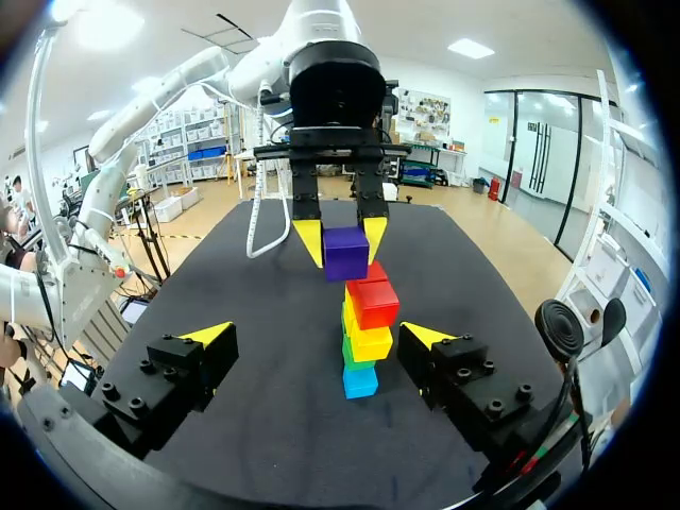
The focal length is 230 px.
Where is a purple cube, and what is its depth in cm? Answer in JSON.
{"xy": [345, 244], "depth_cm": 15.2}
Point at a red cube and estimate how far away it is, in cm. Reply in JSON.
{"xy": [374, 298], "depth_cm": 17.7}
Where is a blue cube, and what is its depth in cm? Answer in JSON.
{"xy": [359, 381], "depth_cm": 19.3}
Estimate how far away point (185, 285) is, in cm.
35.0
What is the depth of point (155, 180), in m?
3.771
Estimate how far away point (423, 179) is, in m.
3.759
